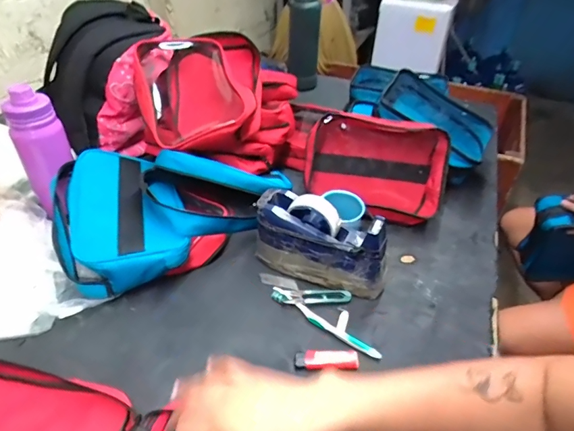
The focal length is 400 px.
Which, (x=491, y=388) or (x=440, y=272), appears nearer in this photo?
(x=491, y=388)

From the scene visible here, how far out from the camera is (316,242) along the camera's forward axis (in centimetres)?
58.9

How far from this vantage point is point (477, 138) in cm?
88.6

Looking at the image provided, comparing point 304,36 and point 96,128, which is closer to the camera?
point 96,128

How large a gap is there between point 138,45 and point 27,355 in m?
0.54

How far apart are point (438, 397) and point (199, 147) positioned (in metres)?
0.53

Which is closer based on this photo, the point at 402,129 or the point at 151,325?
the point at 151,325

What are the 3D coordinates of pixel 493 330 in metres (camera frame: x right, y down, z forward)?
(0.295, 0.163, 0.577)

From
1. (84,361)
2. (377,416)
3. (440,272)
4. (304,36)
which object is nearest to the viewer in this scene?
(377,416)

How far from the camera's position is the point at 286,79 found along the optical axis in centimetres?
94.8

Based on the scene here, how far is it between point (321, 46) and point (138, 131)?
1.37 metres

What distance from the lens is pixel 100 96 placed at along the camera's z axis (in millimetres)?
792

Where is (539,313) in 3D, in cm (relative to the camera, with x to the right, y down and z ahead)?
(54.4, 21.1, 86.9)

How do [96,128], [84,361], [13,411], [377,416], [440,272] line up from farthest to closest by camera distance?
[96,128] > [440,272] > [84,361] > [13,411] > [377,416]

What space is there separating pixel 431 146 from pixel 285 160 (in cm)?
30.1

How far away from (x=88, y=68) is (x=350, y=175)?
537 mm

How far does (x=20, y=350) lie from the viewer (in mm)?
536

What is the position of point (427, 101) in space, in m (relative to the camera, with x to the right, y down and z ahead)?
(0.308, -0.249, 0.885)

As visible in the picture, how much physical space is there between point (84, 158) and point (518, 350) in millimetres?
929

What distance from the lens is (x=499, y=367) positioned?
1.154 ft

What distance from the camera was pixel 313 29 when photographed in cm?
113.9

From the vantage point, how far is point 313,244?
1.945 feet

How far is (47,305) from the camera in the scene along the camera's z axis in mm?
571
